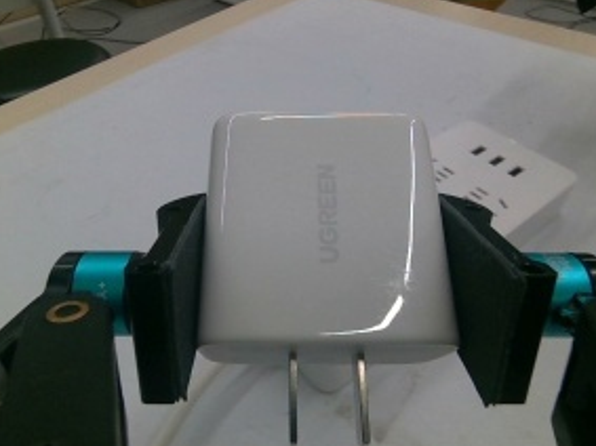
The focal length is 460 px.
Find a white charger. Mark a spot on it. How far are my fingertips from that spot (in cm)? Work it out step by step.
Where the fingertips would meet: pixel (319, 250), depth ≈ 11.2 cm
White charger: pixel (325, 289), depth ≈ 9.0 cm
Forward = object depth - fingertip depth = 9.0 - 11.2 = -2.2 cm
Right of the fingertips ≈ -0.1 cm
Down from the fingertips ≈ 0.6 cm
Distance = √(forward² + right² + down²) = √((-2.2)² + (-0.1)² + 0.6²) = 2.3 cm
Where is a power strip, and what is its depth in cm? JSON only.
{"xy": [493, 173], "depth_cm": 29.1}
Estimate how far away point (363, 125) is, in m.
0.11
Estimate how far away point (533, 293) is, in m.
0.07
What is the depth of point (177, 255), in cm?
8.0
